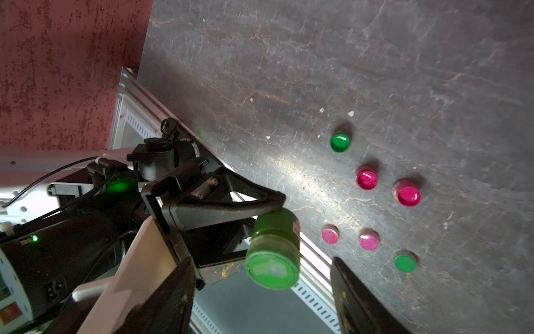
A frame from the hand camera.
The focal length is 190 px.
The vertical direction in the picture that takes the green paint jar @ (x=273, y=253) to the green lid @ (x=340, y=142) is up.
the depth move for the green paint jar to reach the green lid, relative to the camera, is farther
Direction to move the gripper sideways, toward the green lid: right.
